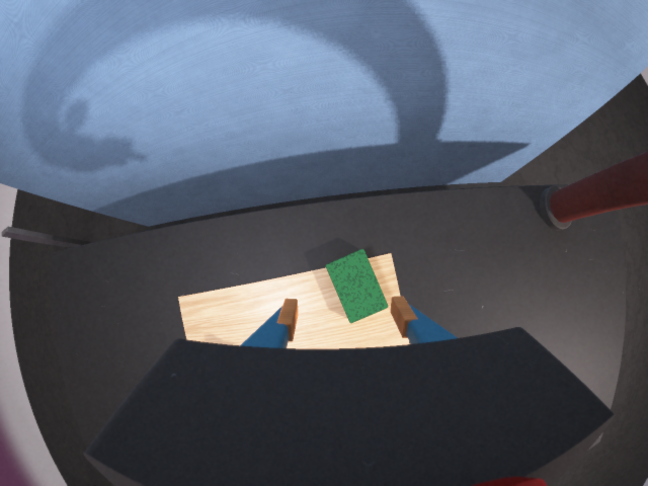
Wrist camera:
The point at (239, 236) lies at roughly 43.8 cm from the camera.
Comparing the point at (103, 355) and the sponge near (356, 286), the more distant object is the point at (103, 355).
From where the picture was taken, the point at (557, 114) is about 40.7 cm away.
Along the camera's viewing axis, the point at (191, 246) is 44.8 cm out.
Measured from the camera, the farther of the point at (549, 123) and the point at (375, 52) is the point at (549, 123).
